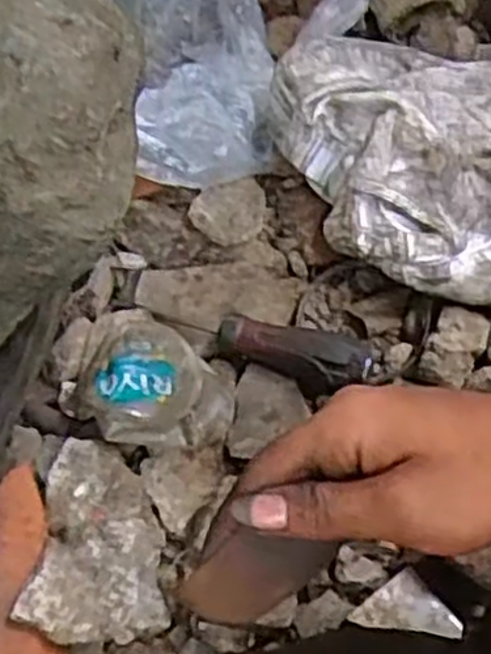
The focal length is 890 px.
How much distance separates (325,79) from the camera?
21.88 inches

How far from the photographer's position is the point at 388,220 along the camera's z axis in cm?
53.5

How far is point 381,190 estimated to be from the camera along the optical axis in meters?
0.534

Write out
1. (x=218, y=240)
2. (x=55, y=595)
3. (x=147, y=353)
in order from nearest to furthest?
(x=55, y=595), (x=147, y=353), (x=218, y=240)

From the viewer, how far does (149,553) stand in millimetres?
486

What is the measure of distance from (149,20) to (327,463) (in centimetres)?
42.2

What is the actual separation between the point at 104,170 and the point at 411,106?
20.5 centimetres

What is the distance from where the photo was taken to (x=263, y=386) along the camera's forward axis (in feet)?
1.789

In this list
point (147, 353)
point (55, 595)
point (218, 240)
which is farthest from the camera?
point (218, 240)

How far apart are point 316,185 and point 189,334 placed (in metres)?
0.130

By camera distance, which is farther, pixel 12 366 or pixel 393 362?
pixel 393 362

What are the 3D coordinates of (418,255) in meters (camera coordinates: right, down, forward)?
(0.103, -0.043, 0.526)

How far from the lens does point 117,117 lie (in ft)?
1.386

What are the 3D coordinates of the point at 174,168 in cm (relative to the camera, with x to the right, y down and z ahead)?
(-4.5, -10.2, 57.7)

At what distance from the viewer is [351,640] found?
0.455 meters

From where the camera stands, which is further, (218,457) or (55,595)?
(218,457)

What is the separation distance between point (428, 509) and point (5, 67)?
26.5 centimetres

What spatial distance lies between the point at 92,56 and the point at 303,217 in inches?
8.75

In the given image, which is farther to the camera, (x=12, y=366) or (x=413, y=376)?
(x=413, y=376)

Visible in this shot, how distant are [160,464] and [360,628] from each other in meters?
0.142

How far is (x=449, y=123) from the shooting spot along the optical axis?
0.547 metres

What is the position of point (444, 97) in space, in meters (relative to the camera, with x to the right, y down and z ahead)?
(0.126, -0.145, 0.553)

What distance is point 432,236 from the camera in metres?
0.521
